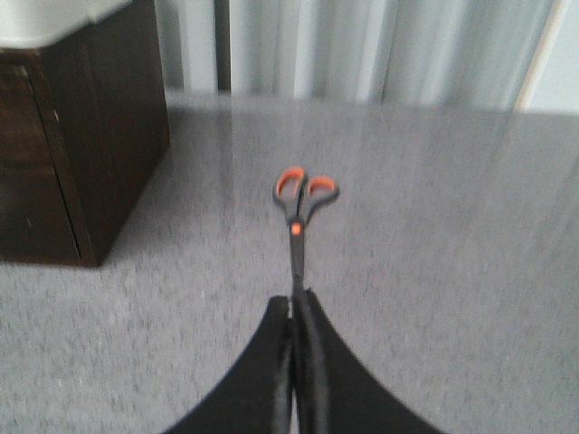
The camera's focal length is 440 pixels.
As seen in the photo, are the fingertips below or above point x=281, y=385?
Above.
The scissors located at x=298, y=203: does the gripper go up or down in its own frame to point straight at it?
Down.
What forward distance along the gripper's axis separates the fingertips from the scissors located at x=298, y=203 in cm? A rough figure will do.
~38cm.
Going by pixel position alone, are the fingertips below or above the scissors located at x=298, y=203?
Below.
